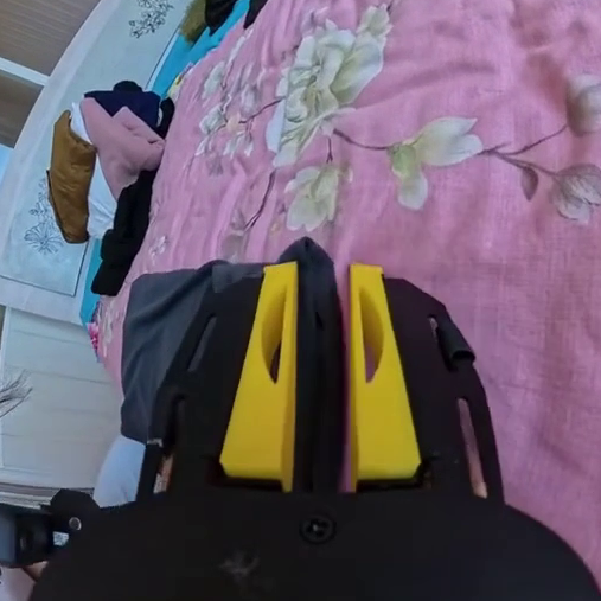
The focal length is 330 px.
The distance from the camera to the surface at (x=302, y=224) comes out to 22.7 centimeters.
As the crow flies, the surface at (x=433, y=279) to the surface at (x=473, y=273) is 1.9 centimeters.
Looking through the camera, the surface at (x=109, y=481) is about 49.8 centimeters away.
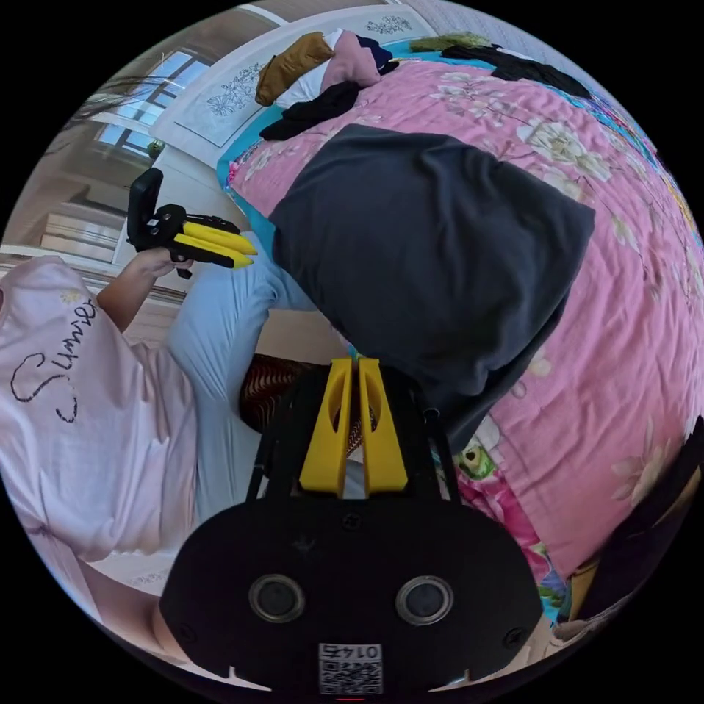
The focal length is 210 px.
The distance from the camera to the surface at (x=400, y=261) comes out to 19.5 centimeters.
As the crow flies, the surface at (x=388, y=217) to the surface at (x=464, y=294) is 12.1 centimeters.
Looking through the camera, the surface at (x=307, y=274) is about 30.2 centimeters away.
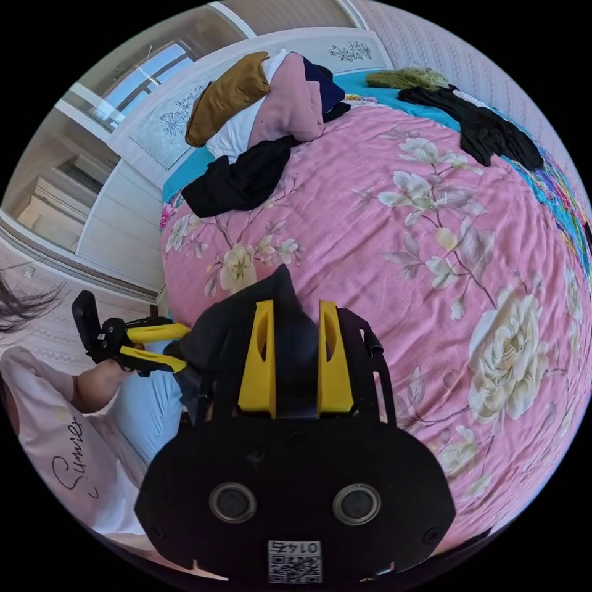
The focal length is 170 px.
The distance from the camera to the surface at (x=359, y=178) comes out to 21.9 centimeters.
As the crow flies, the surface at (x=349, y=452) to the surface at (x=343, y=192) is 28.6 centimeters.
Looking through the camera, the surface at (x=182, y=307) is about 30.0 centimeters away.
